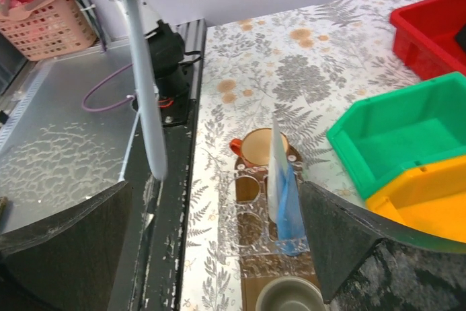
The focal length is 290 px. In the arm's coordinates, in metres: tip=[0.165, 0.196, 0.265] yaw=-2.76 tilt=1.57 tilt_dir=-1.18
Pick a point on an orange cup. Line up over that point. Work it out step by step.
Orange cup: pixel (251, 147)
Where the gripper would land: (268, 303)
Gap right in the picture ≈ 0.004 m
Gap up in the picture ≈ 0.172 m
Picture right, in the arm's axes = (cos(yaw), sin(yaw)) = (cos(-2.76), sin(-2.76)) = (-0.928, -0.372)
Picture up, in the arm's axes = (-sin(yaw), cos(yaw)) = (0.372, -0.928)
Move = gap right · picture right + gap up · picture up = 0.004 · (-0.928, -0.372) + 0.172 · (0.372, -0.928) = (0.060, -0.161) m
New position = tip + move = (0.165, 0.196) + (0.060, -0.161) = (0.225, 0.035) m
Length of the move = √(0.060² + (-0.161)²) = 0.172 m
Lined up before moving (within 0.02 m)? 0.172 ≥ 0.02, so no
